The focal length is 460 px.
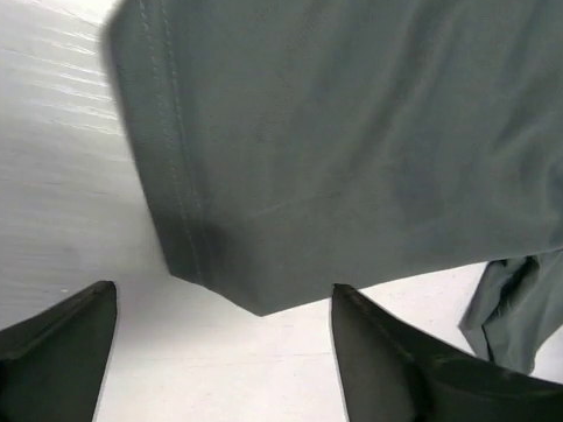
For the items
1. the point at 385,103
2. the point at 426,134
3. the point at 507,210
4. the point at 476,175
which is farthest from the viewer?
the point at 507,210

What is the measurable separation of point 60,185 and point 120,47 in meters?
0.052

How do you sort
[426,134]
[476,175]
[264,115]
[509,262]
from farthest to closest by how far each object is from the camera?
1. [509,262]
2. [476,175]
3. [426,134]
4. [264,115]

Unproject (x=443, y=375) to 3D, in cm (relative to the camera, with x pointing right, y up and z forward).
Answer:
(2.6, -2.7, 7.5)

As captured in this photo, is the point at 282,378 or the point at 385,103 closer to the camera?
the point at 385,103

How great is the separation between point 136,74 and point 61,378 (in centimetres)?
9.9

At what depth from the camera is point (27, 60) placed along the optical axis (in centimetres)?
13.4

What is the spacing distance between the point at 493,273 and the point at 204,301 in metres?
0.204

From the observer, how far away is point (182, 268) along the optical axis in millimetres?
196

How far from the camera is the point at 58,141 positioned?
0.148 metres

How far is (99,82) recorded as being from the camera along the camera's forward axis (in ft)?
0.481

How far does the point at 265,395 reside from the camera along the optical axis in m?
0.269

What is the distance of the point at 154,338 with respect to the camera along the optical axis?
0.208 metres

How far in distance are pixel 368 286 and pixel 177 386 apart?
118 millimetres

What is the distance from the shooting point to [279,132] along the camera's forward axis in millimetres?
188

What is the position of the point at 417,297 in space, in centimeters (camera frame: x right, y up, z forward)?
(8.5, -5.5, 29.2)

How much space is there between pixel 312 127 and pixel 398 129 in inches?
1.81

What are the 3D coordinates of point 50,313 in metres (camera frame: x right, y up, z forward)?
(-0.057, -0.025, 0.106)

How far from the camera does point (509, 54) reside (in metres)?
0.227

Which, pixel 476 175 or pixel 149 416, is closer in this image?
pixel 149 416

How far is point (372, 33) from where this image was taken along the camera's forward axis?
0.187m

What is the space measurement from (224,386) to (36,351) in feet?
0.576

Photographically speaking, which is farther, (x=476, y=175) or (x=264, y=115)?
(x=476, y=175)
